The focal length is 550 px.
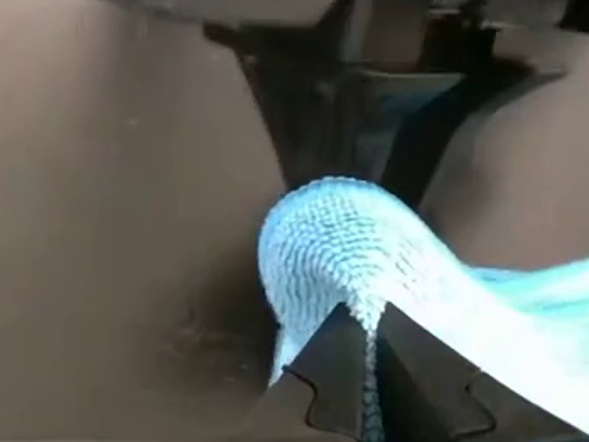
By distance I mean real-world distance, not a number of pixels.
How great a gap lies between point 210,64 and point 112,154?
2.36 inches

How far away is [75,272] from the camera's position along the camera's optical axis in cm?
17.0

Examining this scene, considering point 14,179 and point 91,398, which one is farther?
point 14,179

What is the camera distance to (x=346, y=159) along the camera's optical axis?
145mm

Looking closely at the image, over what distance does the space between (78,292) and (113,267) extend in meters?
0.013

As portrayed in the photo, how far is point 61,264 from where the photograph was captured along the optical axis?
0.560 feet

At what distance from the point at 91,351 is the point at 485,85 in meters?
0.140

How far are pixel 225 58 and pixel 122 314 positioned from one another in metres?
0.120

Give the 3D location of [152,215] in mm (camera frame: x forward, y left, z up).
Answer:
(186, 48, 2)

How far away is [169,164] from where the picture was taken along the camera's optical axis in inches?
7.81

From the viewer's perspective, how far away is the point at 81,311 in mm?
163

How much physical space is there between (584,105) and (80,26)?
229 mm

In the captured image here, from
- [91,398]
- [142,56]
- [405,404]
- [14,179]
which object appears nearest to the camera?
[405,404]

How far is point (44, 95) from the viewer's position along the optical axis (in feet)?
0.680

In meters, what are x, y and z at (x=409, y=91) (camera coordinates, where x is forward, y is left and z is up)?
(0.134, -0.028, 0.032)

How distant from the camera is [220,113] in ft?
0.706

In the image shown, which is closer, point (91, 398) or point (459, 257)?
point (91, 398)

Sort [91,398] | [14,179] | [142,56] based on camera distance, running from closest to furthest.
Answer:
[91,398] → [14,179] → [142,56]

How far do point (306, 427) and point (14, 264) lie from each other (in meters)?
0.141

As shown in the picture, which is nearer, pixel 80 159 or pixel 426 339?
pixel 426 339

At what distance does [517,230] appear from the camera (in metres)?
0.205

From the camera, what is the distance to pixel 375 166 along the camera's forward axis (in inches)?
5.67

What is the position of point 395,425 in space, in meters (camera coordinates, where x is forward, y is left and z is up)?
(0.079, -0.015, -0.030)
